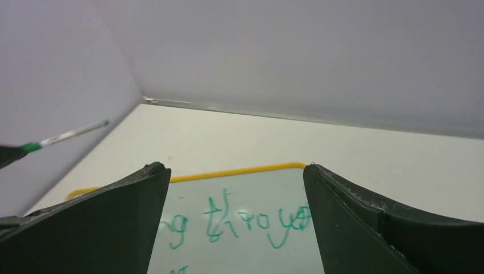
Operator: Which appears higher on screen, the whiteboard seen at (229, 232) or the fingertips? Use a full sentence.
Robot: In the picture, the fingertips appear higher than the whiteboard seen at (229, 232).
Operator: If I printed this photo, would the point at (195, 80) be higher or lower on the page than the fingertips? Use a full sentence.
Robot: The point at (195, 80) is higher in the photo.
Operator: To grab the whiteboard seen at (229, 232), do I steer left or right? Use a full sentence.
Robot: To grasp the whiteboard seen at (229, 232), the jaws have to slide left.
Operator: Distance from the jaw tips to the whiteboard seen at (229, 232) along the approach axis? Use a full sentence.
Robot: In the gripper's forward direction, the gap from the tips to the whiteboard seen at (229, 232) measures 2.9cm.
